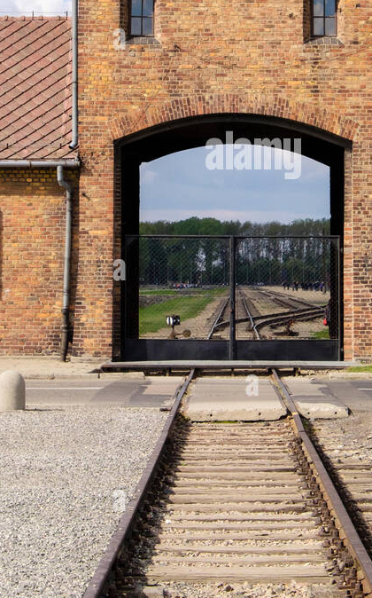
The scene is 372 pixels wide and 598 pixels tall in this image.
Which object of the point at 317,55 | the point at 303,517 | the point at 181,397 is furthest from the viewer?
the point at 317,55

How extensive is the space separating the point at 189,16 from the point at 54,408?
942 centimetres

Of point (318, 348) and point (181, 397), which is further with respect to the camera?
point (318, 348)

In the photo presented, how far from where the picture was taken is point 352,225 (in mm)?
21809

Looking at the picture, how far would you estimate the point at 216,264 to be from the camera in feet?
79.0

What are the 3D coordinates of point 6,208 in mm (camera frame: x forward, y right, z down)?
(22474, -3519, -1790)

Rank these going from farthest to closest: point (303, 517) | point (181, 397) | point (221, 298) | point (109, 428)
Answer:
point (221, 298) > point (181, 397) > point (109, 428) > point (303, 517)

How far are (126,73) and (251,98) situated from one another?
2532 millimetres

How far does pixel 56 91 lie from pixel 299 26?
5507mm

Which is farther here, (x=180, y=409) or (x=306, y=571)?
(x=180, y=409)

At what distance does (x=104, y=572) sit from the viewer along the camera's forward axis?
272 inches

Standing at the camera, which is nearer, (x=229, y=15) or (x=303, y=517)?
(x=303, y=517)

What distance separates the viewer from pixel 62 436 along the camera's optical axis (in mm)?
13188

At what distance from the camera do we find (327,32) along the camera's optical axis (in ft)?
72.5

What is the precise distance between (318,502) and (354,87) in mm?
13933

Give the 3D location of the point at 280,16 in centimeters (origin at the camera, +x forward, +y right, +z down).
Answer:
(2173, 183, -550)

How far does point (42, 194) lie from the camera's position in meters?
22.4

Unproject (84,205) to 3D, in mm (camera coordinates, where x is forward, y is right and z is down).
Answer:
(22222, -1977, -1825)

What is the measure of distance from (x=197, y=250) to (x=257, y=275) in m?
1.41

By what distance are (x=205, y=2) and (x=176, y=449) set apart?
12047mm

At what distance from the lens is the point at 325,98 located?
21788 mm

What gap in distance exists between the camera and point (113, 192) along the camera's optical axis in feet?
72.9

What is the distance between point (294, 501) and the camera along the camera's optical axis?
9454mm
